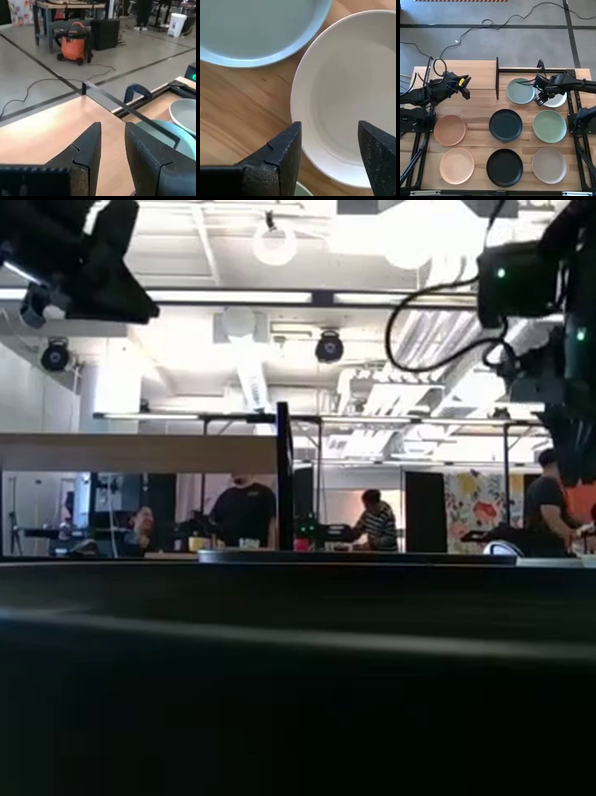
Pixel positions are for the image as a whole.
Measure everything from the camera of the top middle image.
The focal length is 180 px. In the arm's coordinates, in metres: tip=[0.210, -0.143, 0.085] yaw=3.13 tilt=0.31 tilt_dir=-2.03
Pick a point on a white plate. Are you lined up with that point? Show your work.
White plate: pixel (376, 86)
Going straight down, the gripper lands at: (312, 107)
Gap right in the picture ~ 0.081 m
Gap up in the picture ~ 0.024 m
Picture right, in the arm's axes = (cos(yaw), sin(yaw)) = (cos(3.13), sin(3.13)) = (-1.000, 0.012)
Picture up, in the arm's axes = (-sin(yaw), cos(yaw)) = (-0.012, -1.000)
Move = gap right * picture right + gap up * picture up = 0.081 * (-1.000, 0.012) + 0.024 * (-0.012, -1.000) = (-0.081, -0.023) m
Goal = tip + move = (0.210, -0.143) + (-0.081, -0.023) = (0.129, -0.166) m
Length of the move = sqrt((-0.081)**2 + (-0.023)**2) = 0.084 m
Lined up (within 0.02 m)? 0.084 >= 0.02, so no
